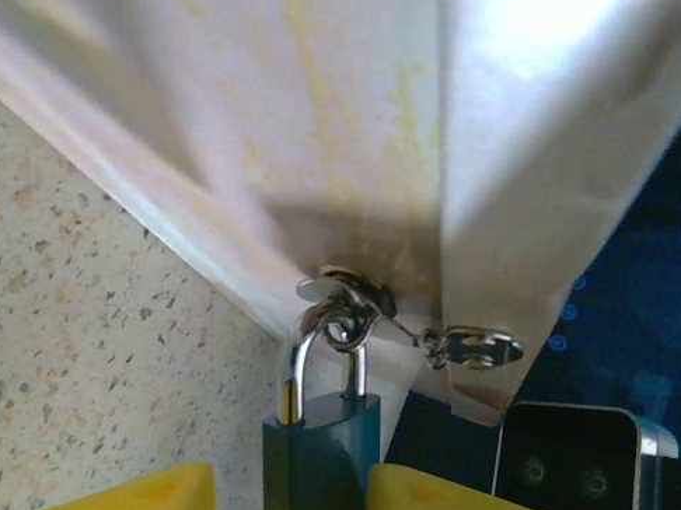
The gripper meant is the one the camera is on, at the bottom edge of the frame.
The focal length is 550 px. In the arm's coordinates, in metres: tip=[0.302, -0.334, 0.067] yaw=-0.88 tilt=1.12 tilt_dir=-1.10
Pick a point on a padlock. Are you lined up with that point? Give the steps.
Padlock: pixel (318, 442)
Going straight down, the gripper lands at: (290, 491)
Error right in the image ≈ 0.007 m
Error up in the image ≈ 0.007 m
Image right, in the arm's axes = (cos(yaw), sin(yaw)) = (cos(-0.88), sin(-0.88)) = (0.637, -0.771)
Image up, in the arm's axes = (-sin(yaw), cos(yaw)) = (0.771, 0.637)
Move = error right × image right + error up × image up = 0.007 × (0.637, -0.771) + 0.007 × (0.771, 0.637) = (0.010, -0.001) m
Target = tip + move = (0.302, -0.334) + (0.010, -0.001) = (0.312, -0.335) m
Length of the move = √(0.010² + (-0.001)²) = 0.010 m
Lined up (within 0.02 m)? 0.010 < 0.02, so yes
